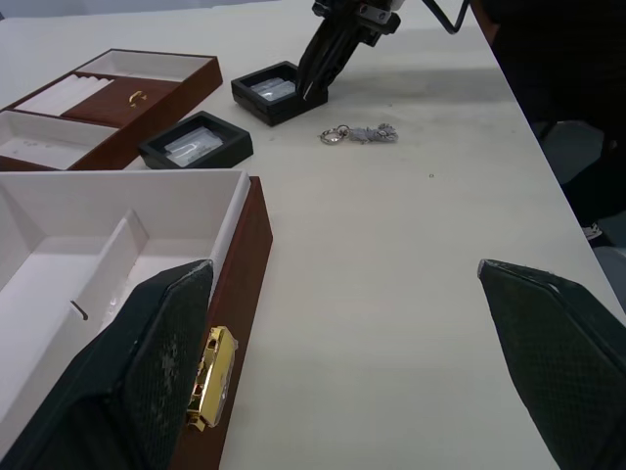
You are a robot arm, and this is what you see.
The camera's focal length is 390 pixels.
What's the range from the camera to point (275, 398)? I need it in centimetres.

About 18.0 cm from the camera.

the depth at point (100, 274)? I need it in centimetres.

Point (100, 274) sits about 21.6 cm away.

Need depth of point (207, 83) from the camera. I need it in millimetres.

The depth is 408 mm.

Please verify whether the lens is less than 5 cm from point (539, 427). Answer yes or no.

No

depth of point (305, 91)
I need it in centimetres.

That's 34.6 cm.

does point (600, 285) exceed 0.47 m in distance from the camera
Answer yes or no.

No

